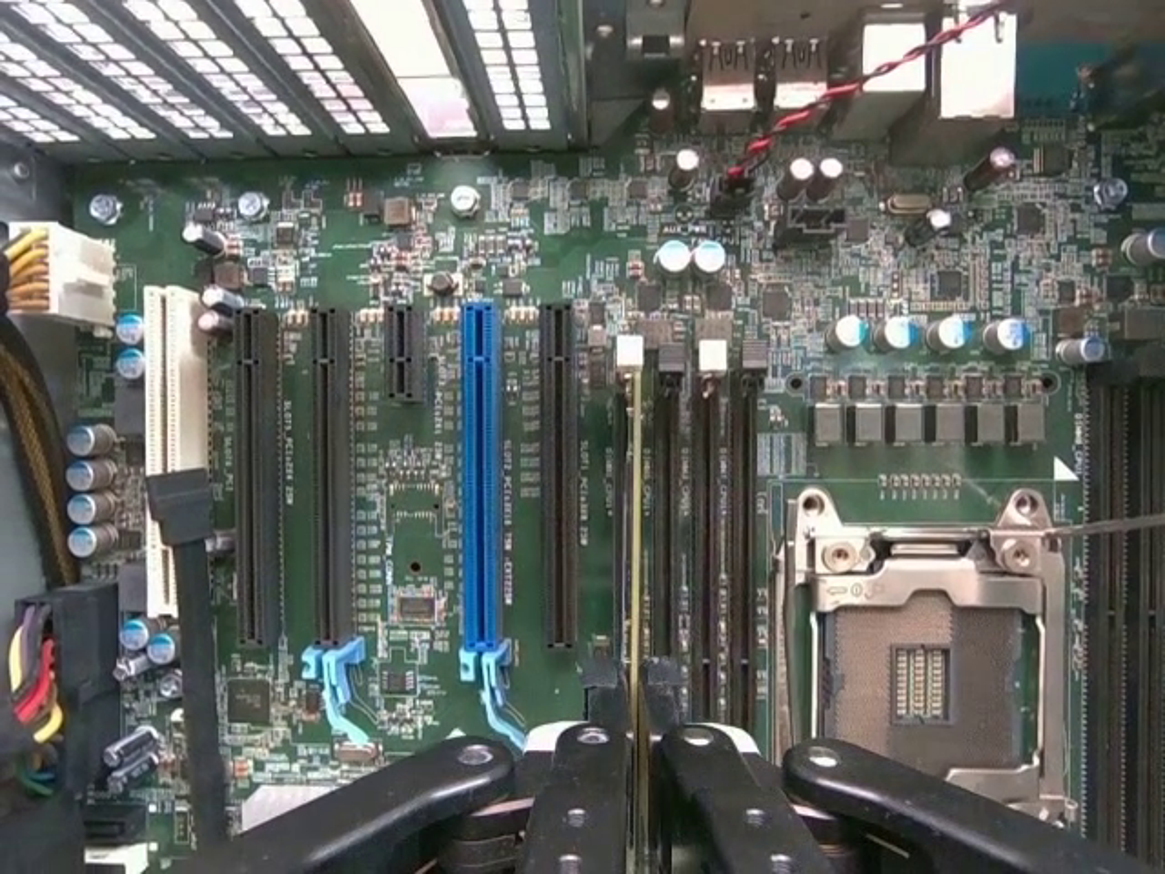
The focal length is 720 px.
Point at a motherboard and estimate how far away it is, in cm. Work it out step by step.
Pixel: (459, 381)
Edge pixels: (94, 506), (1109, 472)
Size in pixels = √((1109 - 94)² + (506 - 472)²) = 1016 px
Actual size ≈ 27.1 cm
Distance from the camera = focal length × actual size / size in pixels = 720 × 27.1 / 1016 = 19.2 cm
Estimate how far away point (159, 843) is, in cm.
20.0
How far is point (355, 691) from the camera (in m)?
0.197
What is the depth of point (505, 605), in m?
0.195
